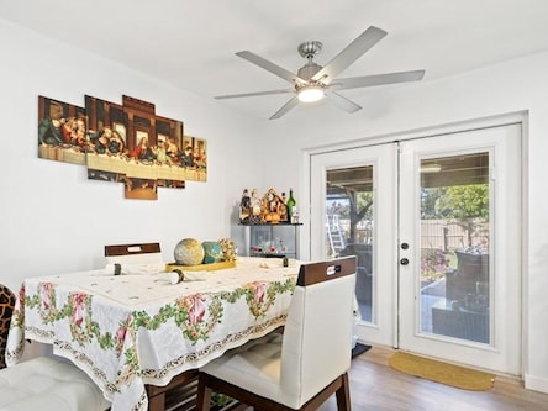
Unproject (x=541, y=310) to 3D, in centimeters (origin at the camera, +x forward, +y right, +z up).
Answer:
(280, 190, -77)

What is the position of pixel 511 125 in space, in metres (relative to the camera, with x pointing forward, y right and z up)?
(3.10, 1.84, 0.62)

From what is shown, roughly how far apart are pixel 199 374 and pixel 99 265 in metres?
1.34

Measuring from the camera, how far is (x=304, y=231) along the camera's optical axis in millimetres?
3942

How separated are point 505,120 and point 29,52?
353cm

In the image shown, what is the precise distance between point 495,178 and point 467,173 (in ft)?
0.66

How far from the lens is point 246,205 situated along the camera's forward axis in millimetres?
3750

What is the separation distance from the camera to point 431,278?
11.0ft

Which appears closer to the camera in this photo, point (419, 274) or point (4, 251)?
point (4, 251)

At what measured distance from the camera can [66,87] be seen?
90.8 inches

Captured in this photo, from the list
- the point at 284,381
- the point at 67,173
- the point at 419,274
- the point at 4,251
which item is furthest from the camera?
the point at 419,274

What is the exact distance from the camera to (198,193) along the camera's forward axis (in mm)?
3358

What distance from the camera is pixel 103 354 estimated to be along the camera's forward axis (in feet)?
3.85

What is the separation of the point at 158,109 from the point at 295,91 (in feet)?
4.24

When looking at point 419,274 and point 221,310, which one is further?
point 419,274

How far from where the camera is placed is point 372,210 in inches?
144

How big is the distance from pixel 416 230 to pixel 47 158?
310cm

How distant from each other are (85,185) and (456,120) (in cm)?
300

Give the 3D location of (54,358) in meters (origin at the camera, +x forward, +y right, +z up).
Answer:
(1.46, -1.01, -0.71)

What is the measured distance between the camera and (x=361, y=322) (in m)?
3.69

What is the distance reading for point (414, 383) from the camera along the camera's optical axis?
9.01 ft

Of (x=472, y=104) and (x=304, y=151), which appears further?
(x=304, y=151)

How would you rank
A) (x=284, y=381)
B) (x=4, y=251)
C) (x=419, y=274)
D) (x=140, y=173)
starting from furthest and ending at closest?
(x=419, y=274) → (x=140, y=173) → (x=4, y=251) → (x=284, y=381)
